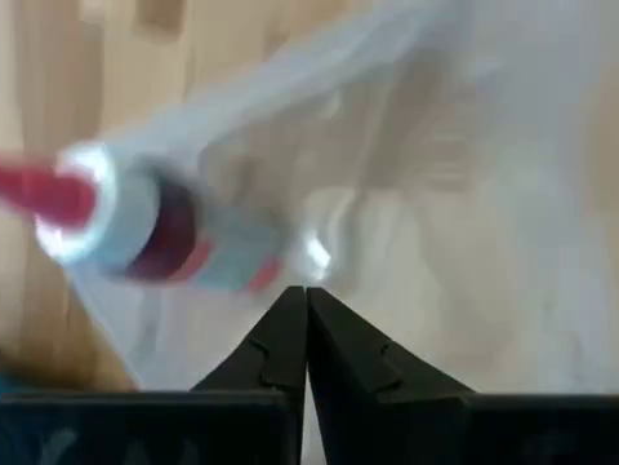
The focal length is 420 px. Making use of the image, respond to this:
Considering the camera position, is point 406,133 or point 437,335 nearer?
point 406,133

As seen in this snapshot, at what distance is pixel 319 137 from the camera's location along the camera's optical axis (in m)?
0.170

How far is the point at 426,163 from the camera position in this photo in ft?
0.558

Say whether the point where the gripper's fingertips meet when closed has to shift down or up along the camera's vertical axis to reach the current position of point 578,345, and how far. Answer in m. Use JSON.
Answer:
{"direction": "down", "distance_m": 0.030}

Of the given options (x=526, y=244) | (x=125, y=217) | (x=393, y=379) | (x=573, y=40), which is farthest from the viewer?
(x=526, y=244)

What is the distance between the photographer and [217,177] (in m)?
0.180

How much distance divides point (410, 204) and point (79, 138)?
148mm

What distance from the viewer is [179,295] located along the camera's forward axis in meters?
0.204

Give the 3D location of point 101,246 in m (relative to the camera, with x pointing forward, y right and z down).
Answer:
(0.087, -0.045, 0.003)

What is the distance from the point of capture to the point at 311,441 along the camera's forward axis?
22.9cm

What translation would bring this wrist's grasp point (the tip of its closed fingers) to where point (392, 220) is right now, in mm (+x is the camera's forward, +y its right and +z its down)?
(70, 34, -25)

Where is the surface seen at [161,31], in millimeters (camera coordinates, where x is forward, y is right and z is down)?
(160, -58, -79)

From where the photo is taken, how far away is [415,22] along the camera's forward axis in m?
0.152

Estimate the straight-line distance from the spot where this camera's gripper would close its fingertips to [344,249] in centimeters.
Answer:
7.9

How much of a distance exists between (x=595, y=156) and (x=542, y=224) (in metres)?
0.030

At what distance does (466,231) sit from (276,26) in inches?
4.37

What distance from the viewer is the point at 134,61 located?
0.165 m

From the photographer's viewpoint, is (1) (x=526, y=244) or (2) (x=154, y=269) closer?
(2) (x=154, y=269)

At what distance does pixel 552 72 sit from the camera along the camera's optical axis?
6.07 inches

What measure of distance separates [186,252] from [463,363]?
0.493 ft

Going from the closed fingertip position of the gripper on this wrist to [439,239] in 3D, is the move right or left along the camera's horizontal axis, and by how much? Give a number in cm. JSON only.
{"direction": "right", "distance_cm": 5.4}

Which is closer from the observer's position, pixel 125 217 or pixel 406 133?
pixel 125 217

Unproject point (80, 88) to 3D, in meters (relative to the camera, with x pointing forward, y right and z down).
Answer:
(0.171, -0.098, -0.062)

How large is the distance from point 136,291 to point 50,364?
82mm

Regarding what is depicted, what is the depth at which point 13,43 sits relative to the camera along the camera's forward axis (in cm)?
16.6

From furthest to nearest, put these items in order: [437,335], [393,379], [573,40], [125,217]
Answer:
[437,335], [573,40], [125,217], [393,379]

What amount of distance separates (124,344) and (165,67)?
5.71 inches
